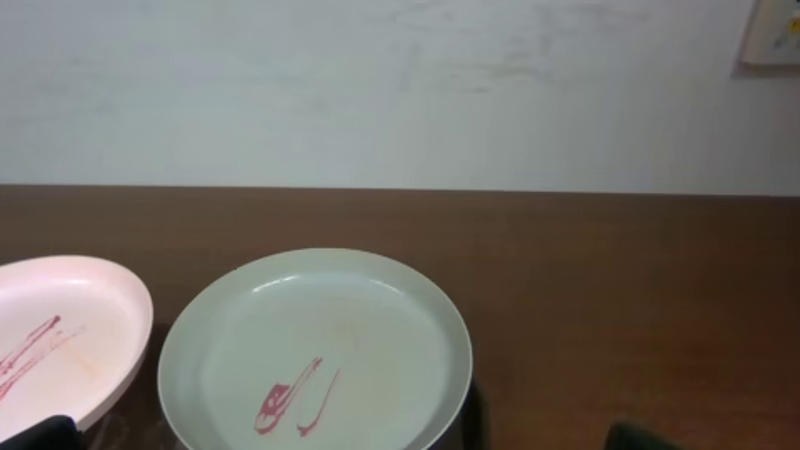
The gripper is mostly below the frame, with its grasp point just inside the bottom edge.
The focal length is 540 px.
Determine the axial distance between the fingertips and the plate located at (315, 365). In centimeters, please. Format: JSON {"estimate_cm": 22}
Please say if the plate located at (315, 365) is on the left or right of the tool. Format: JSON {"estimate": "left"}
